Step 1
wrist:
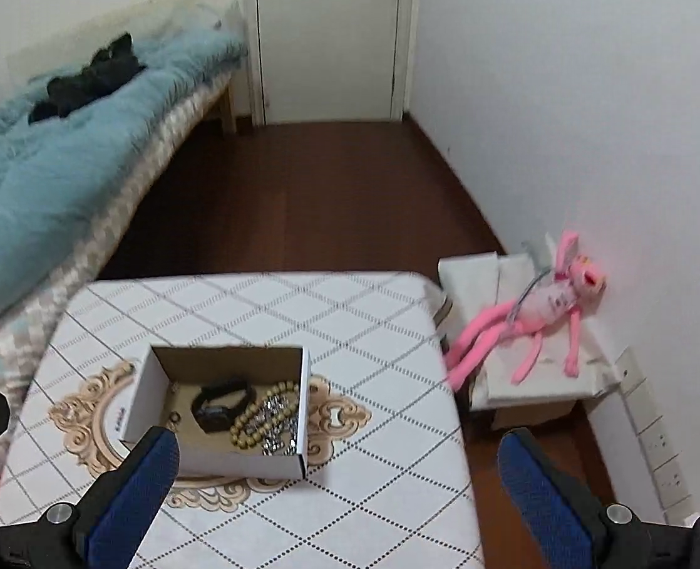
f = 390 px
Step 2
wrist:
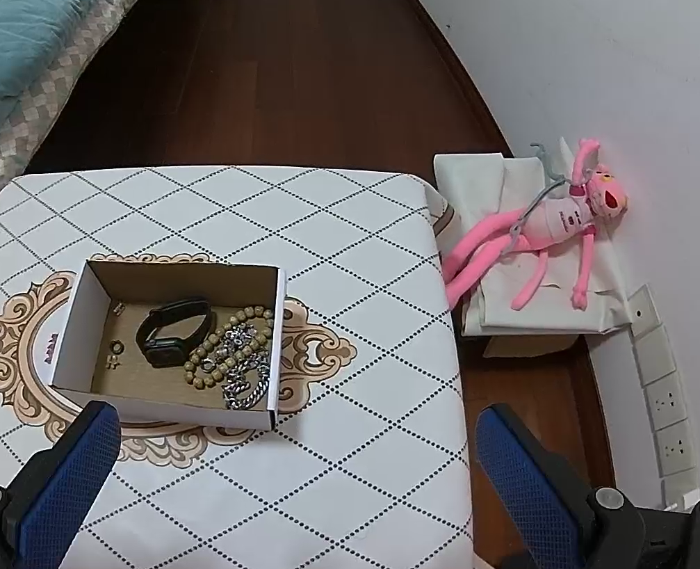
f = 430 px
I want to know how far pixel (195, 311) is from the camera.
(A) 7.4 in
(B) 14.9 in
(B) 14.9 in

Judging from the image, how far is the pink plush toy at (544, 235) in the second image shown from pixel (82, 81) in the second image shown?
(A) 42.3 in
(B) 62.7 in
(B) 62.7 in

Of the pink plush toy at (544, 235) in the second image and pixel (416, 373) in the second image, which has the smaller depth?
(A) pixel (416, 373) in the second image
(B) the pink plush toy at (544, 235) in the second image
(A) pixel (416, 373) in the second image

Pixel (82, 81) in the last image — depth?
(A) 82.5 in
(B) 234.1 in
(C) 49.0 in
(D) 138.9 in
(C) 49.0 in

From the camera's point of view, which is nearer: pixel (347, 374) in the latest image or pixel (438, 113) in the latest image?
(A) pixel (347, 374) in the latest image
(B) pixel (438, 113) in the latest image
(A) pixel (347, 374) in the latest image

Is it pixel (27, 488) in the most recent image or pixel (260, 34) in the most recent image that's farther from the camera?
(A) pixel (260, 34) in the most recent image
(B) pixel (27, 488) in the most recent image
(A) pixel (260, 34) in the most recent image

